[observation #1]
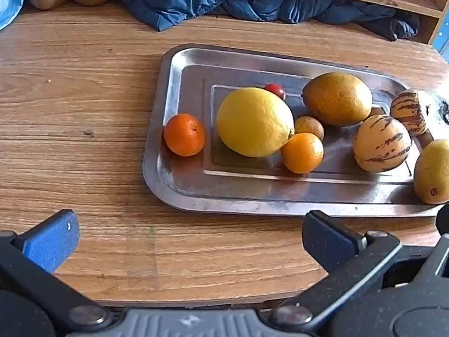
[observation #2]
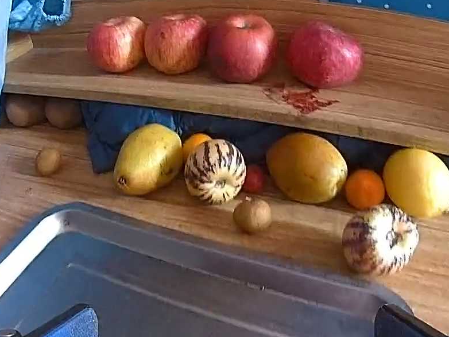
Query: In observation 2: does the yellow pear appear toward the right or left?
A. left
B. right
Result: A
